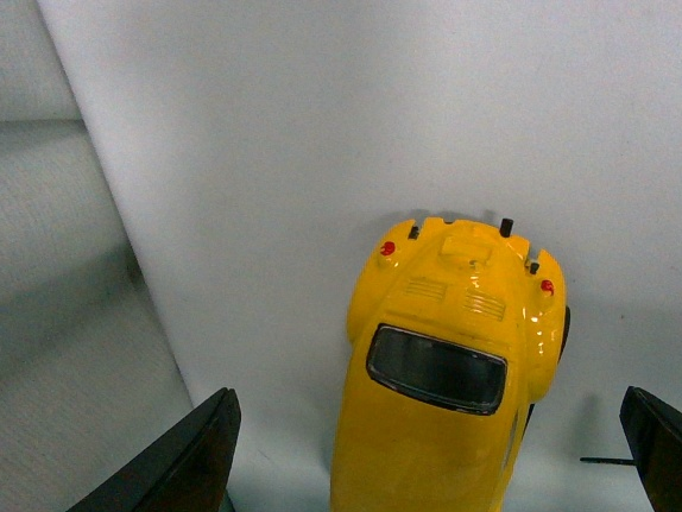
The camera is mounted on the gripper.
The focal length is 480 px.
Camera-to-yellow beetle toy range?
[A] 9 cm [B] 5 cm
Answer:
A
